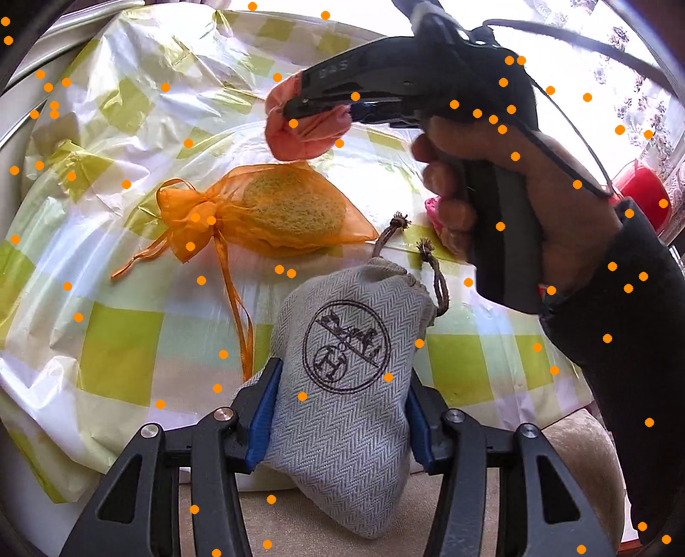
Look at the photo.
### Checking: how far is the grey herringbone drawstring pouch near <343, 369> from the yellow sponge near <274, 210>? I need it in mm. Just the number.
122

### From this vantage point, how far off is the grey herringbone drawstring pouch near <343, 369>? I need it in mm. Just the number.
92

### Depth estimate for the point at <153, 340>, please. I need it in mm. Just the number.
121

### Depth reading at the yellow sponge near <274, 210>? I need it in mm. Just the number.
169

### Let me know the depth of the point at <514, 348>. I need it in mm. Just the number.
200

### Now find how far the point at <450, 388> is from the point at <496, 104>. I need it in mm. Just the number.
169

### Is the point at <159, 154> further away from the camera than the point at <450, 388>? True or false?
true

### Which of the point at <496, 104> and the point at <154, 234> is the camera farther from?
point at <154, 234>

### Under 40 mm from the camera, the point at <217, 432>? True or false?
false

